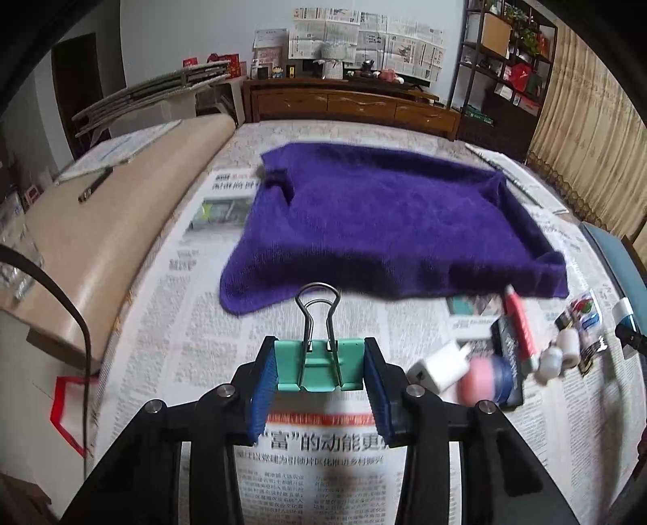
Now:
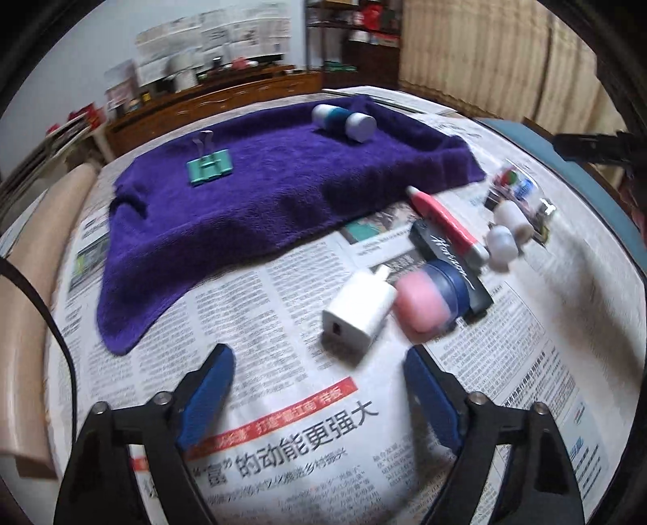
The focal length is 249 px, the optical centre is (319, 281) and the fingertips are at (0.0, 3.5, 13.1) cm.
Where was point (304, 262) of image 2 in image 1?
[414, 314]
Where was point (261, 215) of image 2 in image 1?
[399, 265]
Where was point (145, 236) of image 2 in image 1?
[294, 230]
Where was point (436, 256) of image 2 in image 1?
[502, 353]
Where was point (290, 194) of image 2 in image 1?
[426, 260]
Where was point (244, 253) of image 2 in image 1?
[374, 286]
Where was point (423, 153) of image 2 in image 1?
[529, 261]
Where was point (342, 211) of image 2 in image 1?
[455, 286]
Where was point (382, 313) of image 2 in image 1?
[453, 379]
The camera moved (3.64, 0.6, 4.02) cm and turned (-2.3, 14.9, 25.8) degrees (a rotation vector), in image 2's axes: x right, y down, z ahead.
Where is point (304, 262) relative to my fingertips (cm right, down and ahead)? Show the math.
Same point in image 1: (414, 314)
Lens distortion: too large to triangulate
Estimated depth ≈ 15.5 cm
Right of the camera = (x - centre x) * depth / focal length = (304 - 319) * 15.5 / 249 = -0.9 cm
Down from the camera = (y - centre y) * depth / focal length = (262 - 281) * 15.5 / 249 = -1.2 cm
Offset = (right, down, depth) - fingertips = (-0.9, -1.2, 15.5) - (0.0, 3.5, 13.1) = (-0.9, -4.7, 2.4) cm
If I closed now, would that point be between the fingertips? no
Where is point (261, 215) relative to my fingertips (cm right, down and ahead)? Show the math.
Same point in image 1: (399, 265)
Lens distortion: too large to triangulate
Estimated depth ≈ 13.9 cm
Right of the camera ≈ -3.4 cm
Down from the camera ≈ -3.8 cm
Offset = (right, down, depth) - fingertips = (-3.4, -3.8, 13.9) - (0.0, 3.5, 13.1) = (-3.4, -7.3, 0.8) cm
If I closed now, would that point be between the fingertips? no
